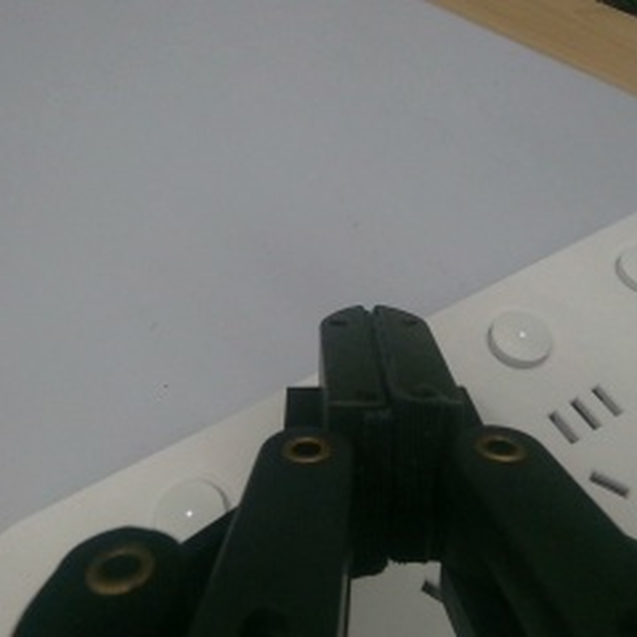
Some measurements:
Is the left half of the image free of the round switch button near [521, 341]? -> Yes.
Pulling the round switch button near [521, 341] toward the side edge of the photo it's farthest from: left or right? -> Left.
